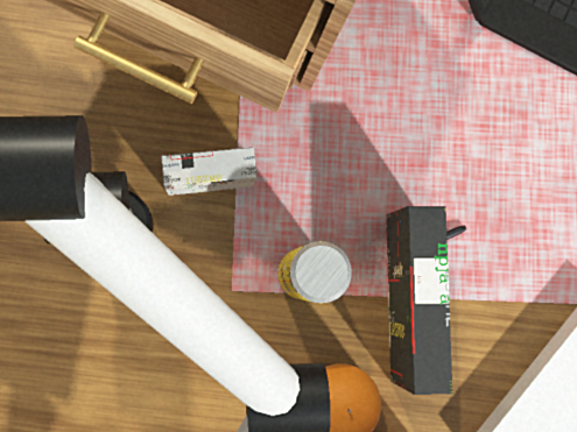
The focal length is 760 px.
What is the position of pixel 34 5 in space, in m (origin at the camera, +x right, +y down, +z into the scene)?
(-0.267, -0.222, 0.782)

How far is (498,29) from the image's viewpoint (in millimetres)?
817

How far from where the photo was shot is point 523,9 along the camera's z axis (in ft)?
2.693

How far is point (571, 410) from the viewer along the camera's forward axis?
0.768 meters

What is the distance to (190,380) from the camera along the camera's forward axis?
0.765 meters

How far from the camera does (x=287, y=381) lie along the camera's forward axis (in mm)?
540

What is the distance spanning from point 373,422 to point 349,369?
53mm

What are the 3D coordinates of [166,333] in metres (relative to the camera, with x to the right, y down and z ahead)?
(-0.076, 0.073, 0.468)

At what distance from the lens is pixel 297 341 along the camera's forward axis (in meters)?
0.779

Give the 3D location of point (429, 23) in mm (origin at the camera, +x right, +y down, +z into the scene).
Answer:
(153, -209, 822)

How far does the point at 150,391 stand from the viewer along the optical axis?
76.0 centimetres

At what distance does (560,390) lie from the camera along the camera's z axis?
76.8 cm

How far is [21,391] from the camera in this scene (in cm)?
74.8

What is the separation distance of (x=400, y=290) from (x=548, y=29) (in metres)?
0.333
